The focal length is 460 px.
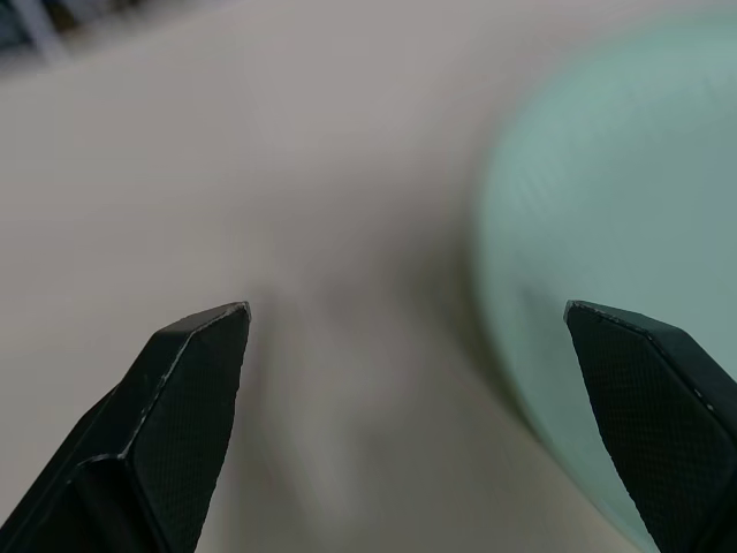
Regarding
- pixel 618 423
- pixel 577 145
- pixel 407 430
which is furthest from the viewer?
pixel 577 145

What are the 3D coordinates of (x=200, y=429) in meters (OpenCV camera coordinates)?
(-0.028, 0.025, 0.075)

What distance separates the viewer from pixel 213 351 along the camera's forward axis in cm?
8.2

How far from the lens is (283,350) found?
11.4 cm

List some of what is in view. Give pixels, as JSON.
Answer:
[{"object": "green plate", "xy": [622, 229]}]

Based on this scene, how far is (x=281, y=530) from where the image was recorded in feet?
0.310

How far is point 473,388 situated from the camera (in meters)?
0.113

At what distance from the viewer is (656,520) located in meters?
0.070

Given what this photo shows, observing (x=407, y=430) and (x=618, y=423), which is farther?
(x=407, y=430)

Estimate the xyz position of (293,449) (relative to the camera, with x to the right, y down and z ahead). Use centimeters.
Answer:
(-1.7, 3.9, 10.3)

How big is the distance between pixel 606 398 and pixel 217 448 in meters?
0.073

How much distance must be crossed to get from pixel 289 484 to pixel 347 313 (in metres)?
0.043

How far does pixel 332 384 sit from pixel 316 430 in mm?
12

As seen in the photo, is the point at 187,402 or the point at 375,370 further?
the point at 375,370

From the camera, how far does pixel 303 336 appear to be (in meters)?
0.116

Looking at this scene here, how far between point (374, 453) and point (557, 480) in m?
0.041

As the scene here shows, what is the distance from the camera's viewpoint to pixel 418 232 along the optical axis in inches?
5.25

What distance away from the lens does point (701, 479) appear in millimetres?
61
